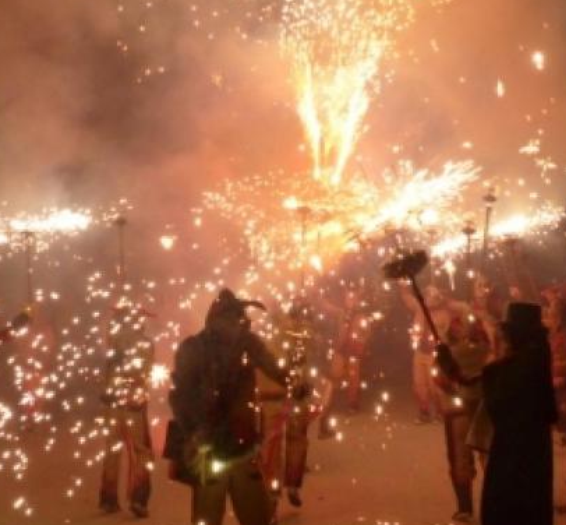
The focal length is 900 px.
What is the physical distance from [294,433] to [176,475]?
237cm

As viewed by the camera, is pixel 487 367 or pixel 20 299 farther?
pixel 20 299

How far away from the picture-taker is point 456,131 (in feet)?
46.6

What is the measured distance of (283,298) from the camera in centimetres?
1508

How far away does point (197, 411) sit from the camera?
15.7 ft

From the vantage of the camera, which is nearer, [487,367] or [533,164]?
[487,367]

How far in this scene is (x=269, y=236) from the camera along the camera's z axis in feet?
47.7

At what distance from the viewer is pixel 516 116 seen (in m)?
12.9

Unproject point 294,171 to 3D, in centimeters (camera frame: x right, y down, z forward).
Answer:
(18, -143, 1418)

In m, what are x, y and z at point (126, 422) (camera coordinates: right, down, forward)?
(-1.22, 1.25, 7.00)

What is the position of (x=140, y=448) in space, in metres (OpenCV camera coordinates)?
(-1.10, 1.43, 6.91)

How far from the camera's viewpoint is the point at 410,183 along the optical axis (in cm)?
1351

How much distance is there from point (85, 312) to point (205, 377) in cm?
1032

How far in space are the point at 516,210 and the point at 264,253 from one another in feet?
13.4

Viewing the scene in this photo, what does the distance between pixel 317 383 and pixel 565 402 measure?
6279mm

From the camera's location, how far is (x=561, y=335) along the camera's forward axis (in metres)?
7.64

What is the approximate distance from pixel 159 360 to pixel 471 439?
388 inches

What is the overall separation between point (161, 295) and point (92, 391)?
217cm

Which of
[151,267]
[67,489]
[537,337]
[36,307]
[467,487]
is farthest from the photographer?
[151,267]

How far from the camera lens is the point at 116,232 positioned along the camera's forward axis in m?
13.8

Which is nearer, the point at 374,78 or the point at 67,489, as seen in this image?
the point at 67,489

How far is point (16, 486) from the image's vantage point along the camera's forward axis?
813cm

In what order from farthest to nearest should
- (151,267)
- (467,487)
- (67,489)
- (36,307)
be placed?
(151,267) > (36,307) > (67,489) > (467,487)
